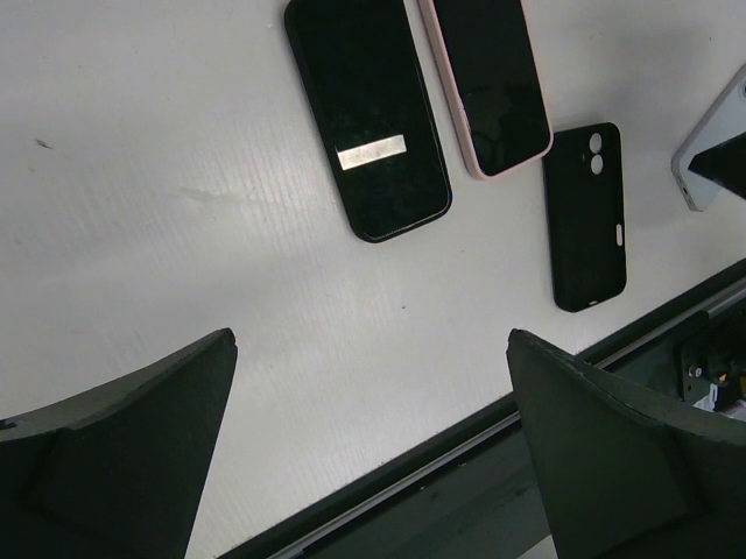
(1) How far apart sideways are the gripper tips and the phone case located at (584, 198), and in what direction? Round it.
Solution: My estimate is 18 cm to the right.
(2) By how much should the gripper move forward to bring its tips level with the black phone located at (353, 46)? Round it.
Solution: 20 cm more.
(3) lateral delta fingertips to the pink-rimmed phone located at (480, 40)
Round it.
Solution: I'd say 7 cm to the right.
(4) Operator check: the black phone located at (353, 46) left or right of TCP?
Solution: My answer: left.
